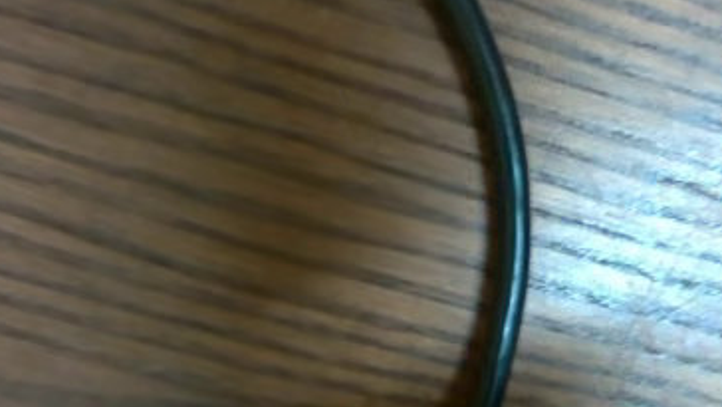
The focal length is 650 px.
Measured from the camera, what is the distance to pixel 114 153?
103 mm

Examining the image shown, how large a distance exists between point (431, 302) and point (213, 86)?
0.148 ft

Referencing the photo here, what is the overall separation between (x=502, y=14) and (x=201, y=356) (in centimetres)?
6.8

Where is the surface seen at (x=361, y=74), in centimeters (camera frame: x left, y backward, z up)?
(-0.1, -9.7, 1.9)

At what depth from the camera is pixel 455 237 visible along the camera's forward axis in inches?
3.77

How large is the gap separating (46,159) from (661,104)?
91 millimetres

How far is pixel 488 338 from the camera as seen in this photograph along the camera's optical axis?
92mm

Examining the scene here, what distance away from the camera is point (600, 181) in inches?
3.63

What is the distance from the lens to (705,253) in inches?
3.55

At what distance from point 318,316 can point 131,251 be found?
30 mm

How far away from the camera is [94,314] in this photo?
0.342ft

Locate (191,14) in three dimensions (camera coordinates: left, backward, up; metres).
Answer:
(0.024, -0.101, 0.027)

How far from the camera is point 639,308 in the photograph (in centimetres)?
9.2

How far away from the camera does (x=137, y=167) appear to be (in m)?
0.103

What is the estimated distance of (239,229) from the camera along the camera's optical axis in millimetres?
101

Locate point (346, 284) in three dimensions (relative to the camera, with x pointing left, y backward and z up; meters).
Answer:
(0.002, -0.098, -0.012)

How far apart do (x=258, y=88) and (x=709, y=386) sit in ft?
0.268

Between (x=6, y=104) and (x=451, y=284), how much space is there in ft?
0.231
